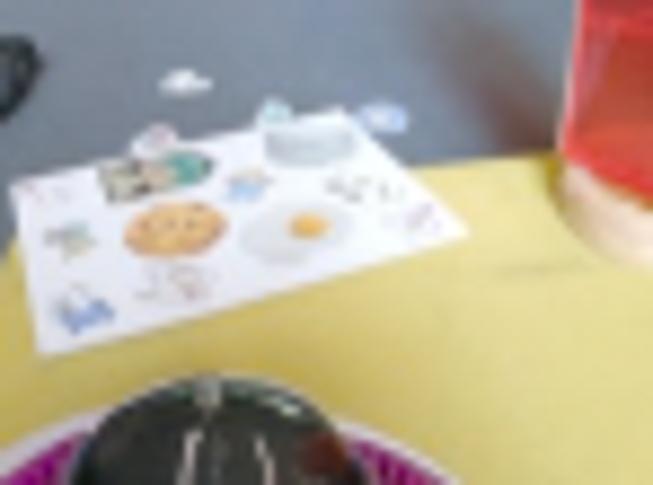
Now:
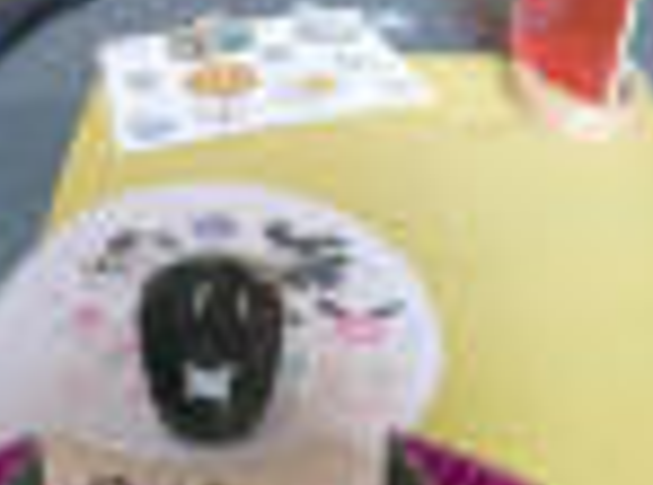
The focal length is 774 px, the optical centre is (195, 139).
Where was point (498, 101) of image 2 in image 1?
[550, 224]
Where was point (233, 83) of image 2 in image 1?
[192, 235]
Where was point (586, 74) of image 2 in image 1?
out of view
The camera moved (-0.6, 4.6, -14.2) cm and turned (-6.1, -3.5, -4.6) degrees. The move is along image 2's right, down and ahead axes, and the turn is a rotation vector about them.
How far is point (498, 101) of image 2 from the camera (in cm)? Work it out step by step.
Match in image 1: (550, 224)
Lens distortion: too large to triangulate
Depth: about 49.7 cm
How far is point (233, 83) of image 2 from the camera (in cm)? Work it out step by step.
Match in image 1: (192, 235)
Lens distortion: small
Corrected for the turn = (192, 235) rotated by (6.1, 3.5, 4.6) degrees = (235, 154)
Shift in y = 154 - 83 = 71 px
Pixels from centre = 154 - 139 = 15 px
Depth = (focal length * move down - pixels from centre * move ahead) / shift = (774 * 4.6 - 15 * (-14.2)) / 71 = (3560.4 - (-213)) / 71 = 3773.4 / 71 = 53.1 cm
